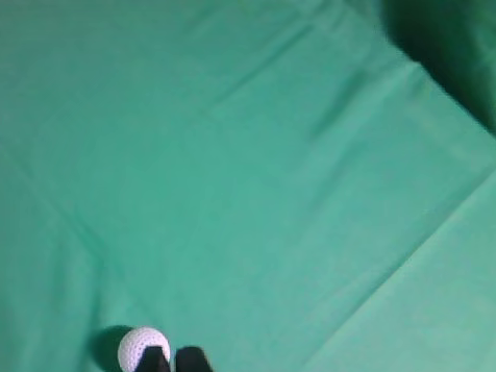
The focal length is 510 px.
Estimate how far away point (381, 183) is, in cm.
48.3
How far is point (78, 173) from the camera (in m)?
0.47
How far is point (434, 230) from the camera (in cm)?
46.9
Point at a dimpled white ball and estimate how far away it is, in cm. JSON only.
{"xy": [142, 338], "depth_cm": 39.4}
